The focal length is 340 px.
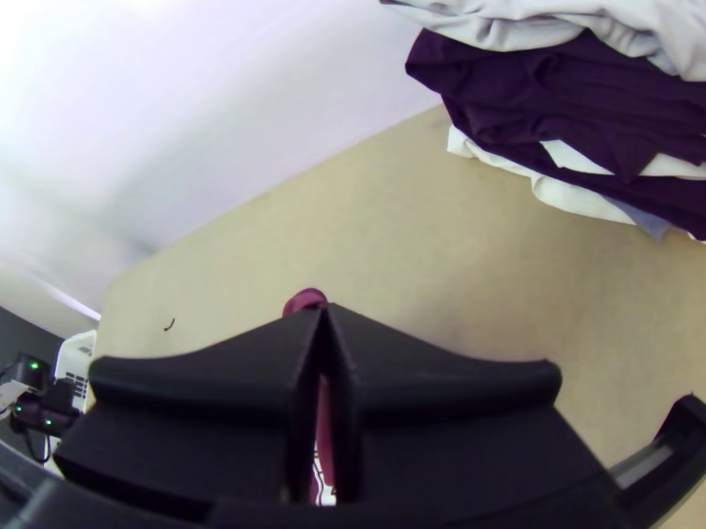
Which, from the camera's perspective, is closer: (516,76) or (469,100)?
(516,76)

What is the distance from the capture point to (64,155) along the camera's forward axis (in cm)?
47.8

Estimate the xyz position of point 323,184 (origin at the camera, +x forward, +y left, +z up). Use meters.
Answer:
(0.465, 0.042, 0.113)

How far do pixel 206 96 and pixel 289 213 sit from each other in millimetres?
245

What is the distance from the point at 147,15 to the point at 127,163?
1.033 feet

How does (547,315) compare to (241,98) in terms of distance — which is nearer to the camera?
(547,315)

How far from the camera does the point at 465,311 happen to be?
29.4cm

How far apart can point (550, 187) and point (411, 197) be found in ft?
0.52

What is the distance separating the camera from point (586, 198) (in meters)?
0.25

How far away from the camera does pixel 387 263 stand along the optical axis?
14.06 inches

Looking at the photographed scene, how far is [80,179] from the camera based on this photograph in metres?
0.54

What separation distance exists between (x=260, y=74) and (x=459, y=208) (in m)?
0.36

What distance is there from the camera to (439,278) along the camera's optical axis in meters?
0.32

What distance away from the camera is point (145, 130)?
49.0 centimetres

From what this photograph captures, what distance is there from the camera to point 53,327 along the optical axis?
43.89 inches

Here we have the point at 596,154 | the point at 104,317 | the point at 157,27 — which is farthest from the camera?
the point at 104,317

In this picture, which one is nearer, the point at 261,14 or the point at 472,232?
the point at 472,232

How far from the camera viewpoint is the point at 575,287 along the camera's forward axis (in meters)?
0.25

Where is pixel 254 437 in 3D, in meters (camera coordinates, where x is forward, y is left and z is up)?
(0.038, 0.012, -0.023)

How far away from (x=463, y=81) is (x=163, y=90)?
46.9 centimetres

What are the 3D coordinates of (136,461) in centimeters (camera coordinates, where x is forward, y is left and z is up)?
(2.9, 2.5, -2.5)

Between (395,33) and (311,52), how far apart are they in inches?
5.12

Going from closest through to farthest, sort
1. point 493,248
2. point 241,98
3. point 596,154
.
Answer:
point 596,154 → point 493,248 → point 241,98
